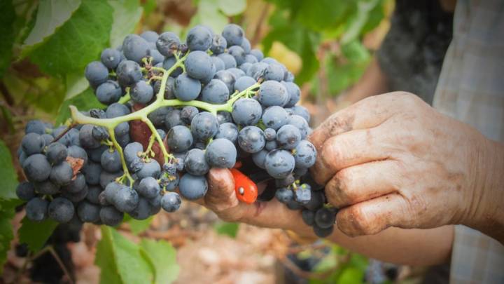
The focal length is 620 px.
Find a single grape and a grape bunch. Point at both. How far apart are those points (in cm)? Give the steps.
Single grape: at (279, 163), depth: about 31.7 cm
Grape bunch: at (173, 130), depth: about 32.1 cm
Gap across the image: about 5.7 cm
Depth gap = 32.1 - 31.7 = 0.4 cm
Straight-line distance = sqrt(gap across the image^2 + depth gap^2) = sqrt(5.7^2 + 0.4^2) = 5.7 cm
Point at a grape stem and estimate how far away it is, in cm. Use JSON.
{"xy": [152, 107], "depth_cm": 32.6}
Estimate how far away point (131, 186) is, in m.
0.32
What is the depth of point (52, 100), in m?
0.47
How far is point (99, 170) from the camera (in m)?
0.34
